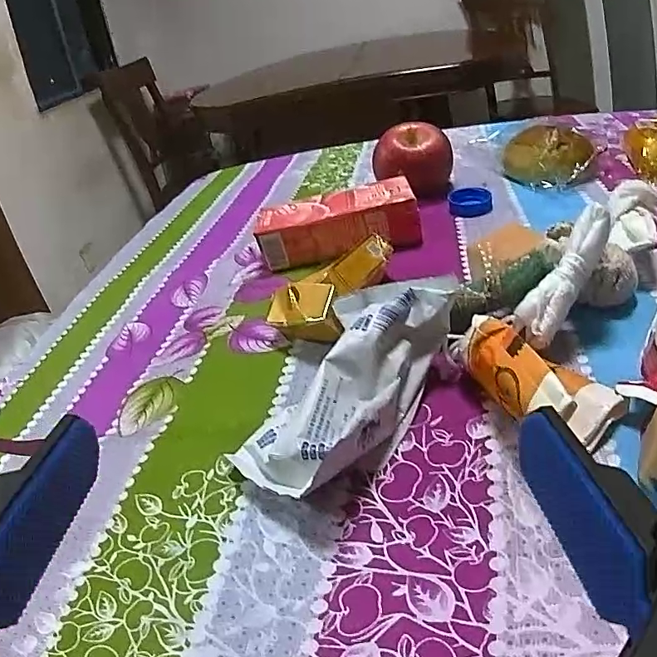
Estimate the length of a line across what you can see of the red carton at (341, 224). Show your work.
Actual span ≈ 13.5 cm
Opposite edges: (255, 243), (418, 208)
Apparent span = sqrt((418 - 255)^2 + (243 - 208)^2) = 167 px
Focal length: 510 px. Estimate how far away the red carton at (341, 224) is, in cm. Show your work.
Distance = focal length * actual span / apparent span = 510 * 13.5 / 167 = 41.2 cm
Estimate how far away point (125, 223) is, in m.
2.122
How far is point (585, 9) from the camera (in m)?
2.042
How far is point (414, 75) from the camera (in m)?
1.212
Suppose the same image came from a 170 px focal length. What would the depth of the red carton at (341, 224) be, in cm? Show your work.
Distance = focal length * actual span / apparent span = 170 * 13.5 / 167 = 13.7 cm
